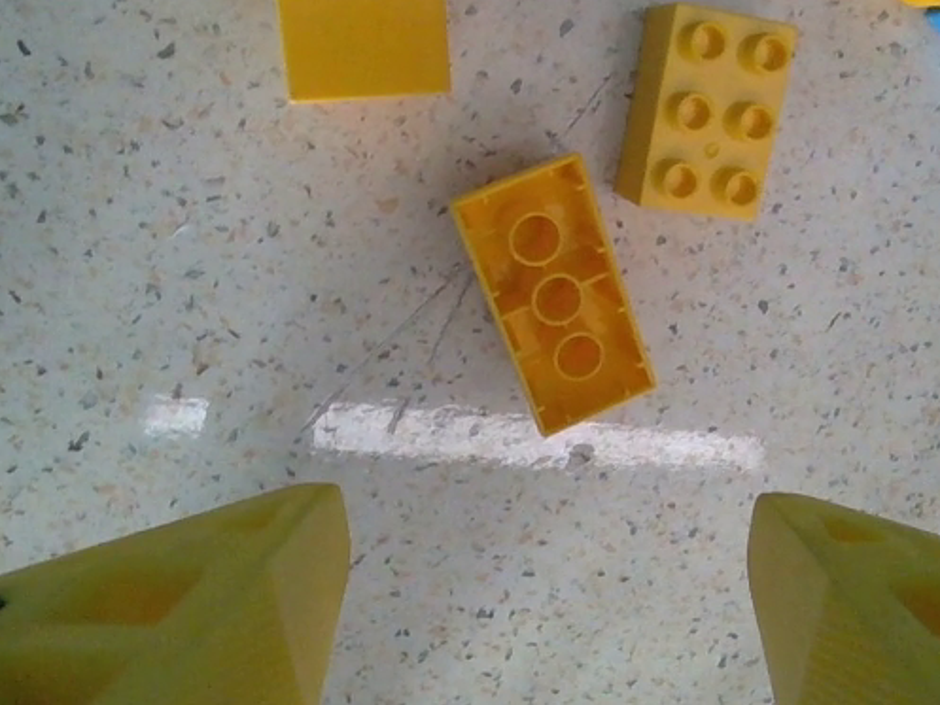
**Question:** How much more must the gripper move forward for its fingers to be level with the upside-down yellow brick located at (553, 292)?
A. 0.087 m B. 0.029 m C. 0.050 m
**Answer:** A. 0.087 m

